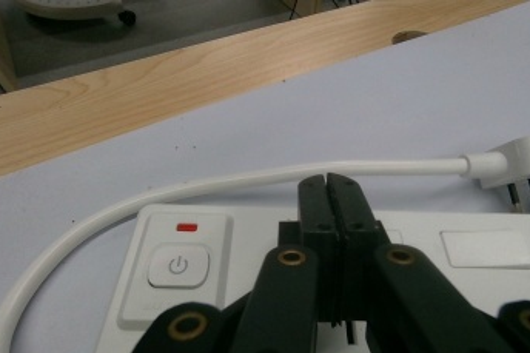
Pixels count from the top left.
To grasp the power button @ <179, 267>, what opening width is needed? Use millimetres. Close to 18 mm.
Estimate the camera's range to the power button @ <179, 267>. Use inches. I'd estimate 4.0 in.
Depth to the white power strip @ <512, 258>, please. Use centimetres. Estimated at 11.2 cm.
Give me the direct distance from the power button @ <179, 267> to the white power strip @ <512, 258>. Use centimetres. Roughly 11.0 cm.
